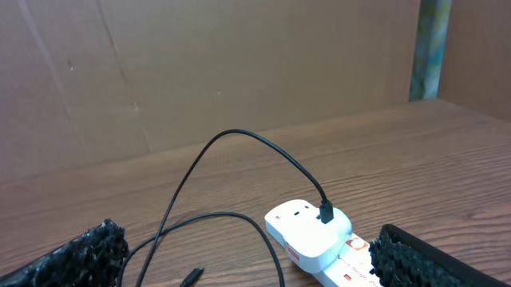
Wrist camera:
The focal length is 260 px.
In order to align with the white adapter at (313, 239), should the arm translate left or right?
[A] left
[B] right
B
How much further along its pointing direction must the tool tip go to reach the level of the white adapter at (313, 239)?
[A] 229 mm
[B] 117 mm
B
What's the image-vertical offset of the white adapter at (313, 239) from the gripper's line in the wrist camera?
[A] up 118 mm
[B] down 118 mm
B
